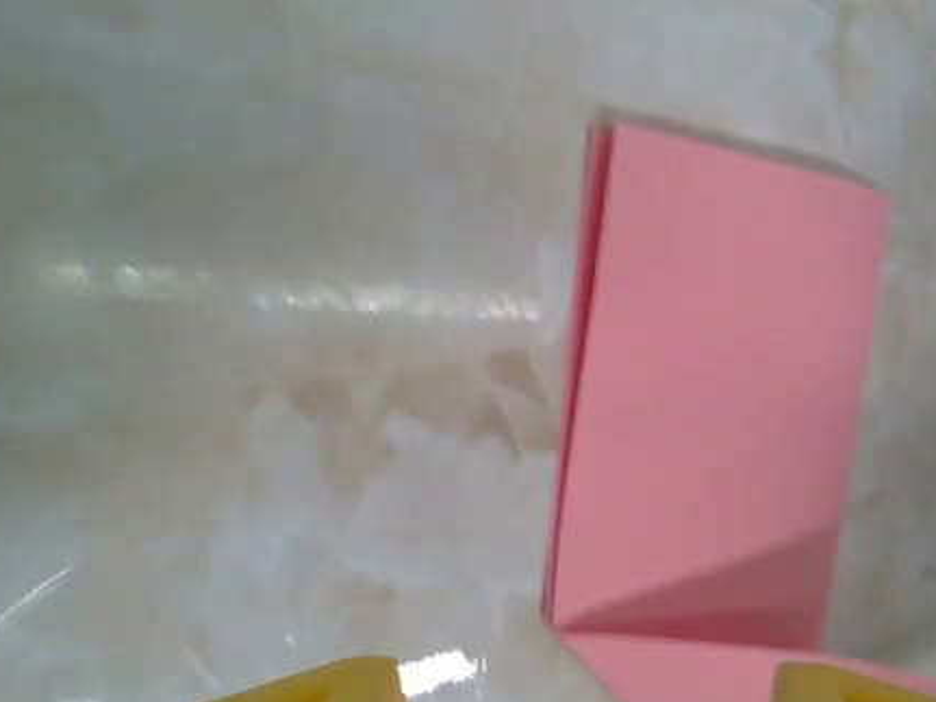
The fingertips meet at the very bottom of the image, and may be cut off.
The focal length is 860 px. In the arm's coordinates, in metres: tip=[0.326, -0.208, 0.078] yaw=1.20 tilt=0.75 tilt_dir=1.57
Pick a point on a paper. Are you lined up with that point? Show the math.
Paper: at (728, 261)
Where the gripper would land, going straight down: (330, 530)
Error right in the picture ≈ 0.093 m
Error up in the picture ≈ 0.042 m
Picture right, in the arm's axes = (cos(yaw), sin(yaw)) = (cos(1.20), sin(1.20)) = (0.362, 0.932)
Picture up, in the arm's axes = (-sin(yaw), cos(yaw)) = (-0.932, 0.362)
Move = error right * picture right + error up * picture up = 0.093 * (0.362, 0.932) + 0.042 * (-0.932, 0.362) = (-0.005, 0.102) m
New position = tip + move = (0.326, -0.208) + (-0.005, 0.102) = (0.321, -0.106) m
Distance to move = sqrt((-0.005)^2 + 0.102^2) = 0.102 m
Lined up (within 0.02 m)? 0.102 >= 0.02, so no
